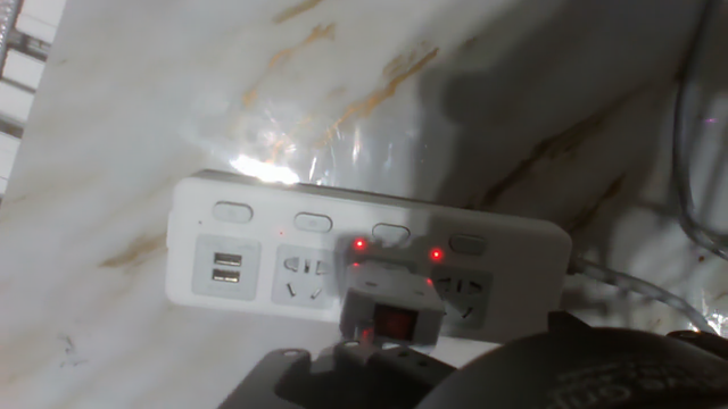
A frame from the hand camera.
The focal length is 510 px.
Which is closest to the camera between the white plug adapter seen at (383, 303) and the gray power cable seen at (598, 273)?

The white plug adapter

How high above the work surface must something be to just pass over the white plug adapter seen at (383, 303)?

Roughly 3.9 in

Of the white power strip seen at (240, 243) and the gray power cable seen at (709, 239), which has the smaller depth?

The white power strip

